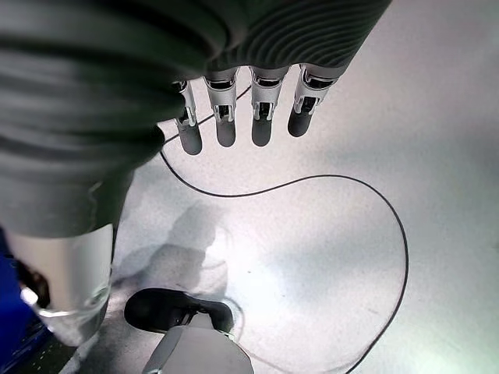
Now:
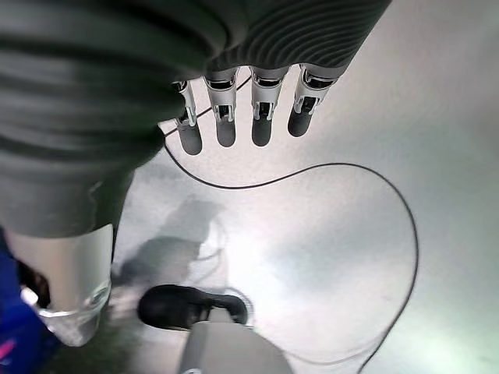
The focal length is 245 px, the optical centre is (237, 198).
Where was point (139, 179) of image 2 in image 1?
[134, 183]
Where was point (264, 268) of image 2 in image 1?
[252, 276]
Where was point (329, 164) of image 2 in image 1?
[321, 176]
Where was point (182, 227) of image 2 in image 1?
[173, 232]
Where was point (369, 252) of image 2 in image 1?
[358, 265]
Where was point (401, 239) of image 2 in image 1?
[390, 253]
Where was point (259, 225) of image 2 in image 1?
[249, 233]
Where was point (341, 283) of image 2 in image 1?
[328, 294]
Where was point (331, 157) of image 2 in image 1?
[324, 168]
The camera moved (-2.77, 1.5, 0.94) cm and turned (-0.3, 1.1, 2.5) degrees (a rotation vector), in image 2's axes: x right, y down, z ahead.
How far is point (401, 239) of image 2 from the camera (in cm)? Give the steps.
Same point in image 1: (390, 253)
Lens distortion: small
Without the rotation = (390, 253) rotated by (0.3, -1.1, -2.5) degrees = (386, 244)
Shift in x = 386 - 401 = -15 px
Pixels from centre = 386 - 237 = 149 px
Depth = (focal length * move right - pixels from centre * move ahead) / shift = (245 * (-2.77) - 149 * 0.94) / (-15) = (-678.65 - 140.06) / (-15) = -818.71 / (-15) = 54.6 cm
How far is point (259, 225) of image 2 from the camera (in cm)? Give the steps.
Same point in image 1: (249, 233)
Lens distortion: small
Without the rotation = (249, 233) rotated by (0.3, -1.1, -2.5) degrees = (246, 231)
Shift in x = 246 - 259 = -13 px
Pixels from centre = 246 - 237 = 9 px
Depth = (focal length * move right - pixels from centre * move ahead) / shift = (245 * (-2.77) - 9 * 0.94) / (-13) = (-678.65 - 8.46) / (-13) = -687.11 / (-13) = 52.9 cm
